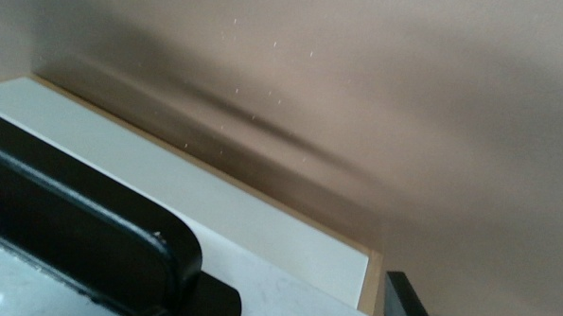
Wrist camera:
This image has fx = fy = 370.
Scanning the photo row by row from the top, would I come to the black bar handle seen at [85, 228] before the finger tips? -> yes
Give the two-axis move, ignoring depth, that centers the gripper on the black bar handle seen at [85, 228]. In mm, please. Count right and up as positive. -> (-79, +28)
